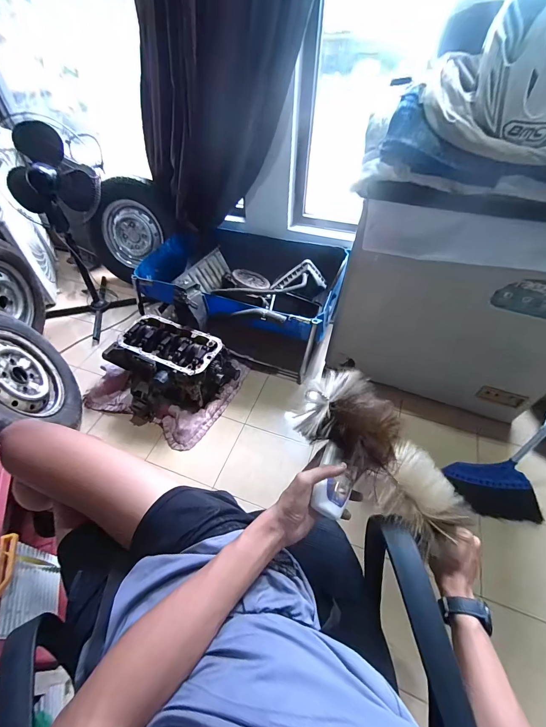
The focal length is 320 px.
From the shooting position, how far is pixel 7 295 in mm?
1554

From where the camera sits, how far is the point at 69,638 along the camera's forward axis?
15.69 inches

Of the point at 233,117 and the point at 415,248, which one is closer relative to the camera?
the point at 415,248

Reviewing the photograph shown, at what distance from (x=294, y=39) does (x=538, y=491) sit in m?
1.96

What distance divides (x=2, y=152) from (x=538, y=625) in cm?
299.1

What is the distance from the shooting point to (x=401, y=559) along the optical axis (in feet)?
1.50

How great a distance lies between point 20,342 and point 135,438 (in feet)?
1.94

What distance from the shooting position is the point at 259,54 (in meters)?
1.29

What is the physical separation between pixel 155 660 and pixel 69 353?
180.3 cm

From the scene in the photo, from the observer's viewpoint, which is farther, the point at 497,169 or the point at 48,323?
the point at 48,323

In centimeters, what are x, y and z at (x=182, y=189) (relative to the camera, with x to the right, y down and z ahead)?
(-46.1, -86.0, 163.5)

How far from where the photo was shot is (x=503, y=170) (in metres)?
0.78

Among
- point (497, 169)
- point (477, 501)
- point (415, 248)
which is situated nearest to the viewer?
point (497, 169)

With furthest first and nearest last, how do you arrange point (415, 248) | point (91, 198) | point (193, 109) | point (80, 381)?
point (91, 198)
point (80, 381)
point (193, 109)
point (415, 248)

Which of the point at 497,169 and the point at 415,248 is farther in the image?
the point at 415,248

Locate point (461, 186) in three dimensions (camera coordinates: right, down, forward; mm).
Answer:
(451, -421, 834)

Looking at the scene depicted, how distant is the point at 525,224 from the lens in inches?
34.79

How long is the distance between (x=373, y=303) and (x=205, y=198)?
98.6 cm

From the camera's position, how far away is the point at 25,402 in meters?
1.14

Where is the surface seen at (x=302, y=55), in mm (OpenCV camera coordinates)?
(108, -1187, 1343)

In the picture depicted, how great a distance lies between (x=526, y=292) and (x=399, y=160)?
56.4 centimetres

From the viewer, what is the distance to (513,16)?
2.350 ft

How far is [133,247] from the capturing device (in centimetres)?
201.8
